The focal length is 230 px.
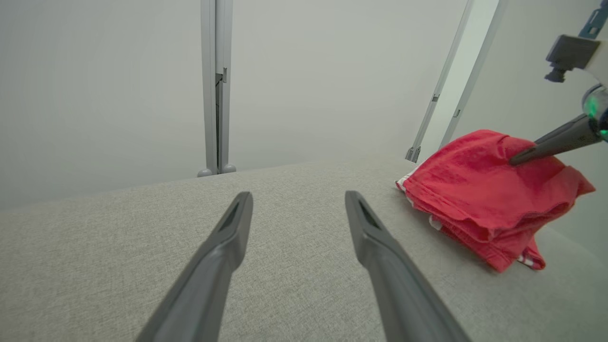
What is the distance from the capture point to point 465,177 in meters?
0.294

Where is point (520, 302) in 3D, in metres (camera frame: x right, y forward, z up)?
(0.221, 0.224, -0.138)

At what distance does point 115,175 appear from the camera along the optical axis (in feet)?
1.700

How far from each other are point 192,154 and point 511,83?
1023mm

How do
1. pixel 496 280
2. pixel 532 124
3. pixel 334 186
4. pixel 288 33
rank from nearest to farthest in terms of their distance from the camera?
pixel 496 280
pixel 334 186
pixel 288 33
pixel 532 124

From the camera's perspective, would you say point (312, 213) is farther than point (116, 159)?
No

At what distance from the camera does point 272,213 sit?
11.29 inches

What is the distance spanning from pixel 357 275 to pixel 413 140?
1080mm

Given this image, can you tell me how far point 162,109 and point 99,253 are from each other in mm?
403

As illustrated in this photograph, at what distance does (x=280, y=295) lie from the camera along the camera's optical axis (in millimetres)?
187

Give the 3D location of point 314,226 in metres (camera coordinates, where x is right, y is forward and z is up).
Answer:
(0.014, 0.274, -0.071)

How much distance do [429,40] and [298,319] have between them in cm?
104.8

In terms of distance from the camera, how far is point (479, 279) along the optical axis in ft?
0.791

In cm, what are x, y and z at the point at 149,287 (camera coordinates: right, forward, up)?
(-11.7, 17.6, -9.4)

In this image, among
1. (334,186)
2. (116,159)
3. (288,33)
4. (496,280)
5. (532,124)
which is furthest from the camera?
(532,124)

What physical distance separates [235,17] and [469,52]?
0.847 m

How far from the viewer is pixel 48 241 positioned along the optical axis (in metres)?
0.204

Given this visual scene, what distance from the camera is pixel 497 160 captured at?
11.06 inches

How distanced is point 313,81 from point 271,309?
664mm

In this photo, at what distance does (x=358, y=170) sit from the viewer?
1.545ft

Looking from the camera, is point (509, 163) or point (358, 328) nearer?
point (358, 328)

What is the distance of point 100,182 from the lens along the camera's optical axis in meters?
0.507
